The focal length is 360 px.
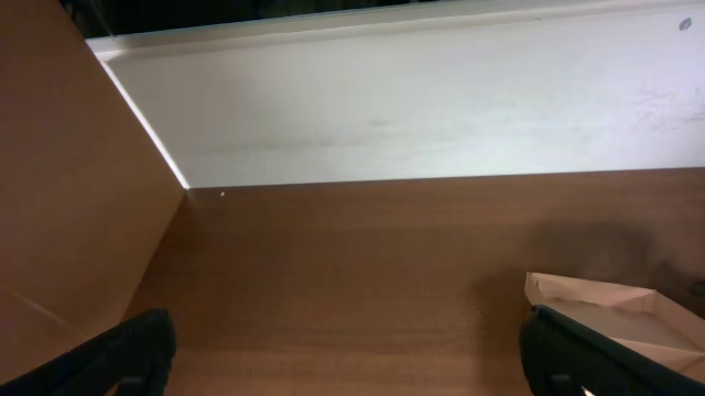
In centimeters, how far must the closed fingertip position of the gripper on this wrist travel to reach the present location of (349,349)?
56.8

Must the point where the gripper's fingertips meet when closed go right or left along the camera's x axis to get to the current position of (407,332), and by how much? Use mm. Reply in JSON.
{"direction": "right", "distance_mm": 93}

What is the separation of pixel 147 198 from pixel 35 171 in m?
0.26

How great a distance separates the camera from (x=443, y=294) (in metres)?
0.67

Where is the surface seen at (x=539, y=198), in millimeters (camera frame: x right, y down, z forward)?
(415, 0, 800)

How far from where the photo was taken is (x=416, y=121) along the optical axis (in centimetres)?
77.1

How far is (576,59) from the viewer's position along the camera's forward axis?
2.144ft

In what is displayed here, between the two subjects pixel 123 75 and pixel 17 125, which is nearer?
pixel 17 125

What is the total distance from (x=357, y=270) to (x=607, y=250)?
19.33 inches

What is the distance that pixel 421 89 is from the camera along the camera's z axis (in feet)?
2.35

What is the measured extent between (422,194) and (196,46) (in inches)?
22.34

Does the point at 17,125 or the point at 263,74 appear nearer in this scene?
the point at 17,125

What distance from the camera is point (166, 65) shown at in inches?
27.79

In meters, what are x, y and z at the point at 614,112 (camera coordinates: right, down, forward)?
(0.534, -0.176, 0.728)

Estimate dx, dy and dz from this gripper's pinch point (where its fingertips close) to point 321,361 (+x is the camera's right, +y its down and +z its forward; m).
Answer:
(-0.056, 0.244, 0.511)

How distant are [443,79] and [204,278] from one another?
63.7 centimetres

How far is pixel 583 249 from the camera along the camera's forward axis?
0.70 m

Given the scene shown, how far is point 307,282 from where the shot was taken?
0.72m

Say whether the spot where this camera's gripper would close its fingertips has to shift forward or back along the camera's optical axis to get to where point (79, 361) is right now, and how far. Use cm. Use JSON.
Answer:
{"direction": "back", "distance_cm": 3.0}

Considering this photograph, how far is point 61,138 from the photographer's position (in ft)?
1.97

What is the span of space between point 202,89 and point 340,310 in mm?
531

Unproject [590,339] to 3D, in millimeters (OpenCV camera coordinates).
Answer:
(48, 29, 72)

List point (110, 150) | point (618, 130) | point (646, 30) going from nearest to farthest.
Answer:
point (646, 30) < point (110, 150) < point (618, 130)

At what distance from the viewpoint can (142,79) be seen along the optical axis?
73.4 centimetres

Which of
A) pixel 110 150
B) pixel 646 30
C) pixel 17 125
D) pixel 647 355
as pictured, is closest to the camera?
pixel 647 355

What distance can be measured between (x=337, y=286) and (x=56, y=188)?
511 millimetres

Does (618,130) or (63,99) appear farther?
(618,130)
